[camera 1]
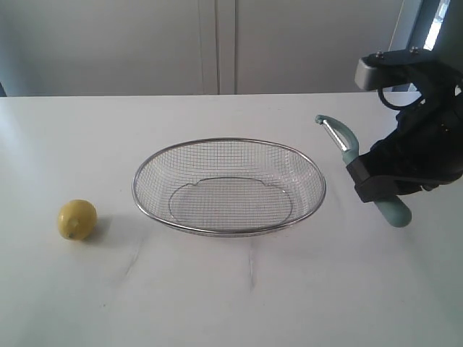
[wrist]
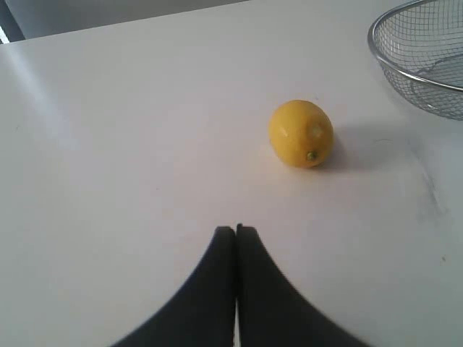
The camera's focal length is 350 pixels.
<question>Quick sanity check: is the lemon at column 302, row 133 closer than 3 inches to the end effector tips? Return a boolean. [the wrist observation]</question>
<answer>False</answer>
